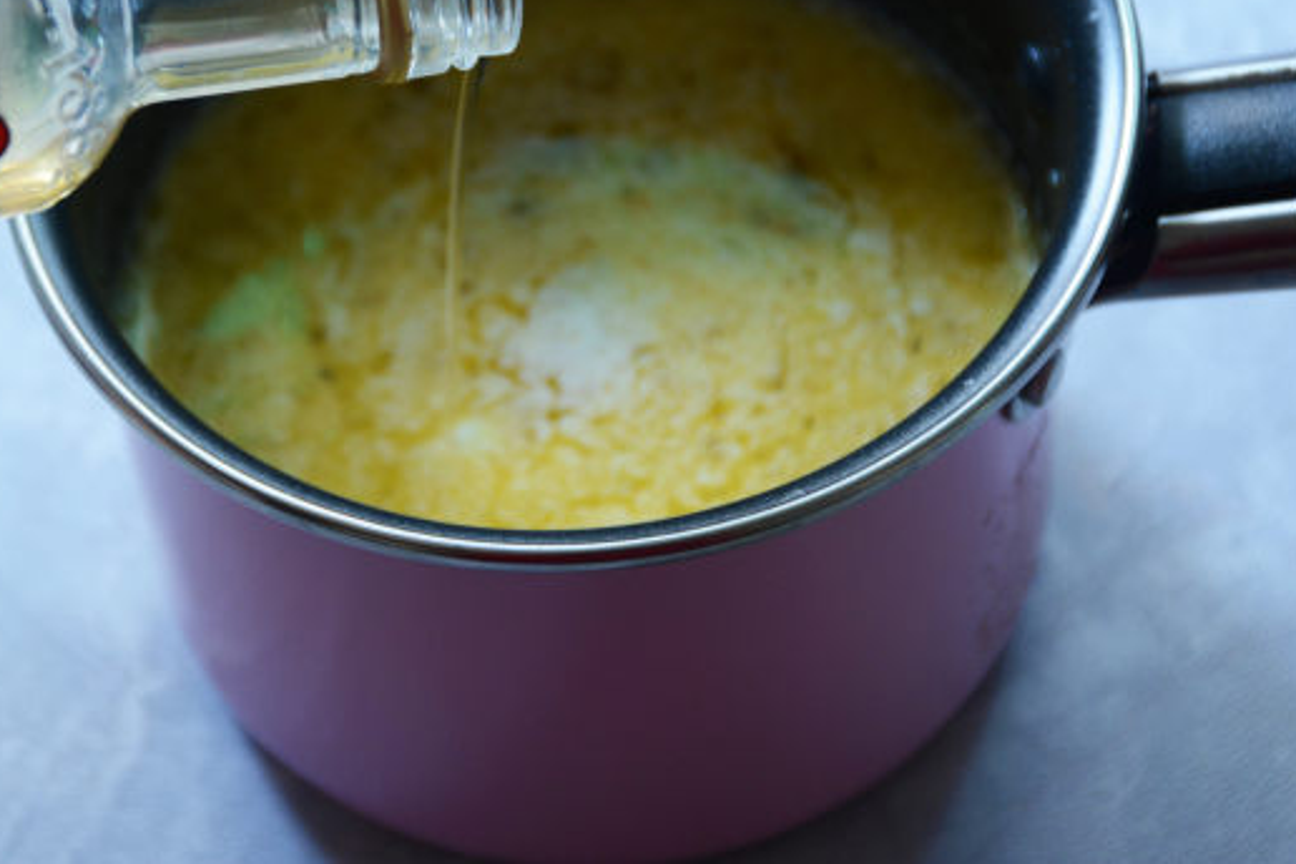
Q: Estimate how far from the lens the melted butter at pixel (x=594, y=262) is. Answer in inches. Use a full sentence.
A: In this image, the depth of the melted butter at pixel (x=594, y=262) is roughly 14.5 in.
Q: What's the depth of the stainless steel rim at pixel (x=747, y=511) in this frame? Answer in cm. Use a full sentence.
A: The camera sees the stainless steel rim at pixel (x=747, y=511) at a depth of 27.6 cm.
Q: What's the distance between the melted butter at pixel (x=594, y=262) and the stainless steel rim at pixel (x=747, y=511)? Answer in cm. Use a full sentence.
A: Measured in 3D, the distance from the melted butter at pixel (x=594, y=262) to the stainless steel rim at pixel (x=747, y=511) is 9.4 cm.
